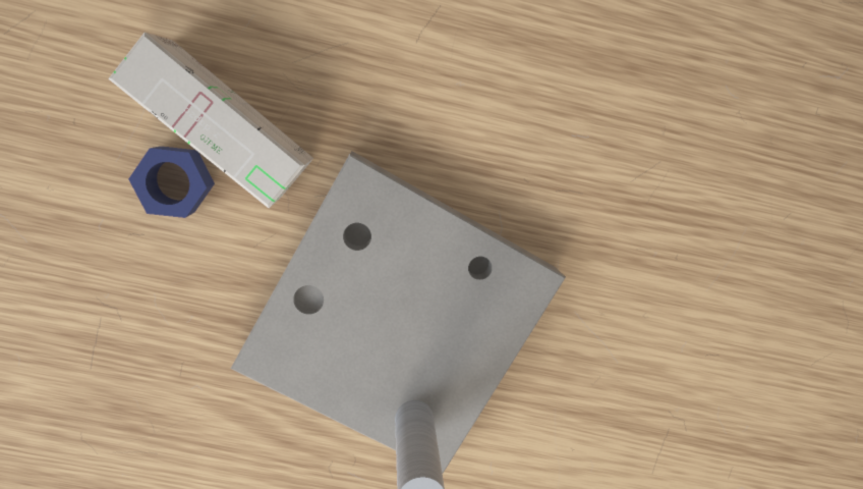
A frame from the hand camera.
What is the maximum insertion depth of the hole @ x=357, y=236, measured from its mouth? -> 0.7 centimetres
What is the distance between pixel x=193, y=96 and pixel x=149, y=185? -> 3.7 centimetres
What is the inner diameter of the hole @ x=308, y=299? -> 0.9 centimetres
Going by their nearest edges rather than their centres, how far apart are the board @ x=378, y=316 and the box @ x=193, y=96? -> 0.9 centimetres
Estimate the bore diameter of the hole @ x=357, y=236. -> 0.8 centimetres
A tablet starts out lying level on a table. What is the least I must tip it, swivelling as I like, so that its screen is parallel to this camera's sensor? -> 12 deg
